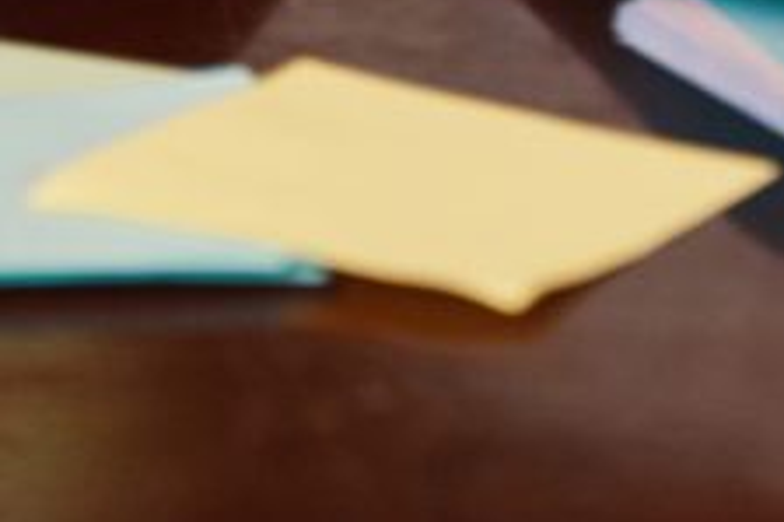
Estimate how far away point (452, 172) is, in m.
0.822
